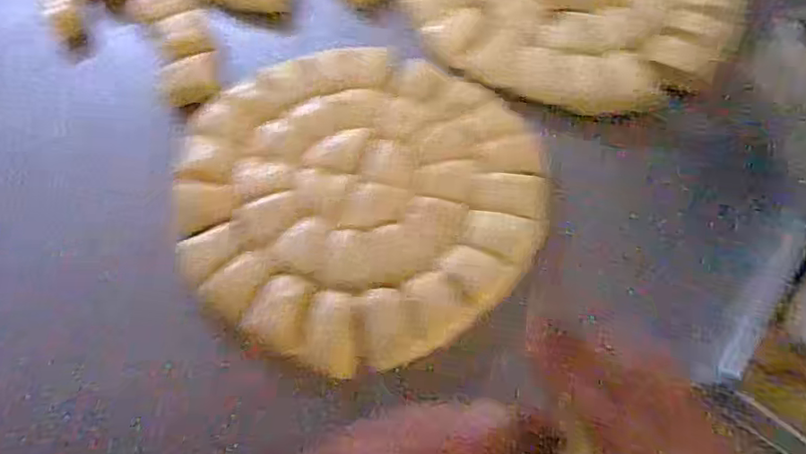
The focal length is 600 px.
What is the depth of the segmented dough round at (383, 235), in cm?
47.3
